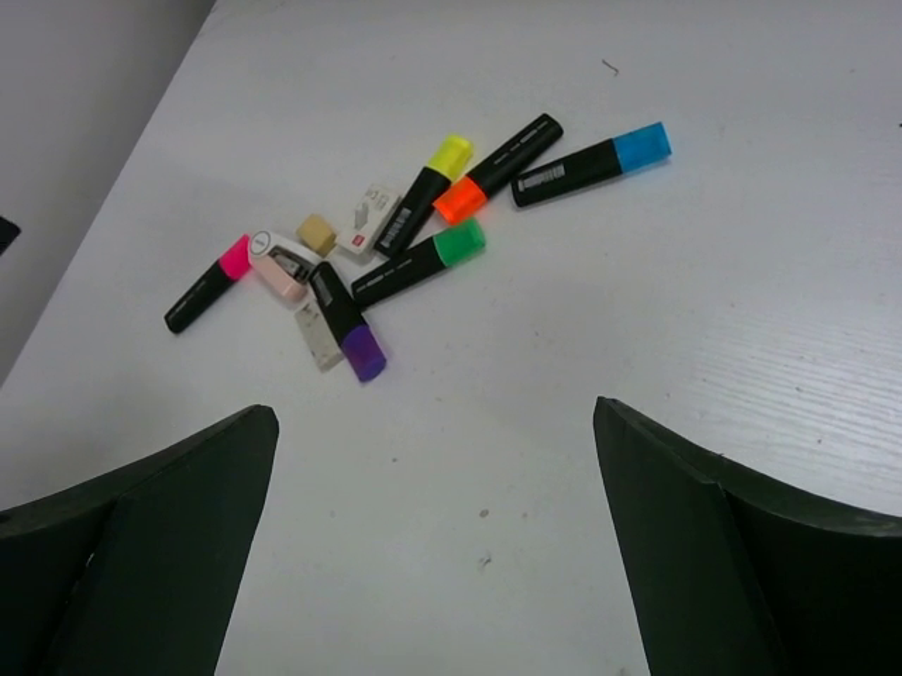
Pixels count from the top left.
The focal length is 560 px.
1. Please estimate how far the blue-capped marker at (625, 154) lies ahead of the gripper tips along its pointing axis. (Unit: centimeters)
24.0 centimetres
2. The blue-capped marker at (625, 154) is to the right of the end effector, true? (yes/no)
yes
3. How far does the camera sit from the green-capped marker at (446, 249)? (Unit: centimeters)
38.6 centimetres
